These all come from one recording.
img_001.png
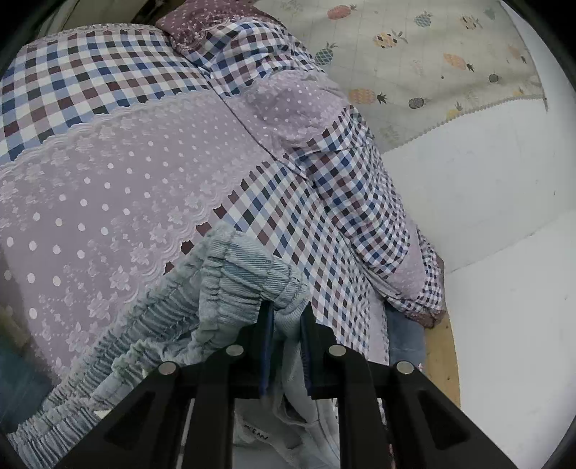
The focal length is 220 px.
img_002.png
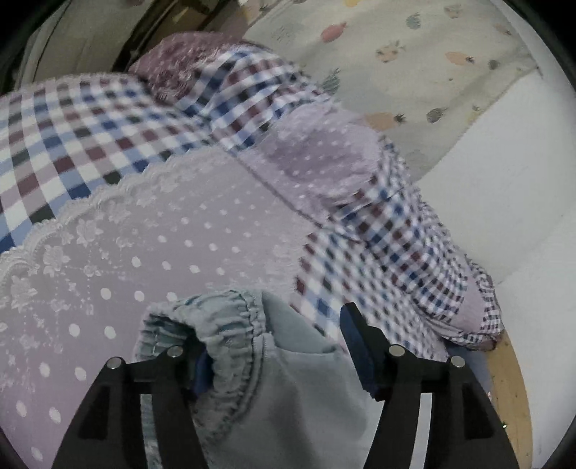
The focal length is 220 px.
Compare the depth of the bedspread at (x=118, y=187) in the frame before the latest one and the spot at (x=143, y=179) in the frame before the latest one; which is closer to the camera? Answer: the bedspread at (x=118, y=187) in the frame before the latest one
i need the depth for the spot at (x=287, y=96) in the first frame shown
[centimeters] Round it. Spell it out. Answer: forty-nine centimetres
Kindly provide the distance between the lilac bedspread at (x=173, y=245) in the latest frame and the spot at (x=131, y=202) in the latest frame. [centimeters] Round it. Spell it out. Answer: seven centimetres
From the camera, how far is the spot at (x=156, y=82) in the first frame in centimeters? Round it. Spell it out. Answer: twenty-nine centimetres
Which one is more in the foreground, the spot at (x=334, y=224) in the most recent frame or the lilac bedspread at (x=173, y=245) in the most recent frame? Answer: the lilac bedspread at (x=173, y=245) in the most recent frame
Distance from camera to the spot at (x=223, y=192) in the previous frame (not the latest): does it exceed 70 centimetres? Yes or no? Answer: no
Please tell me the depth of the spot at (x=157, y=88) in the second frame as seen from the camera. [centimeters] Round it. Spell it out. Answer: thirty centimetres
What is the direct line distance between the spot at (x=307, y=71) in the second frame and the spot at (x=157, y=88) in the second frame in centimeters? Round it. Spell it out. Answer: seventy centimetres
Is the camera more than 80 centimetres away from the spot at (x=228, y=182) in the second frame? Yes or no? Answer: no
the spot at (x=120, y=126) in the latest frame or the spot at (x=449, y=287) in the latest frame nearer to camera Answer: the spot at (x=120, y=126) in the latest frame
